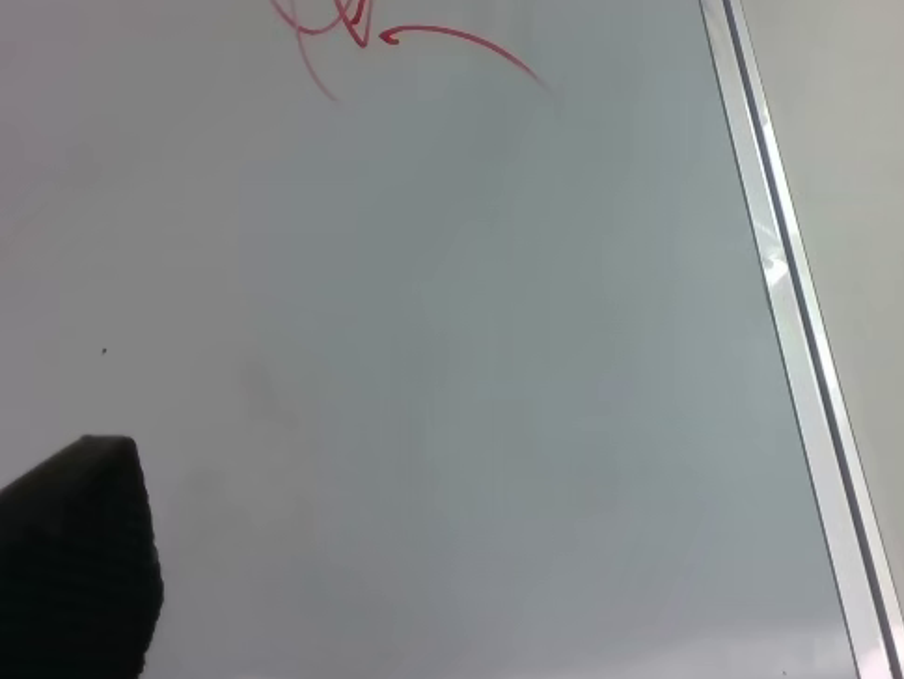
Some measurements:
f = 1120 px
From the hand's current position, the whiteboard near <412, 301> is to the left.
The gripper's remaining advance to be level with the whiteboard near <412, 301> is 30.3 centimetres.
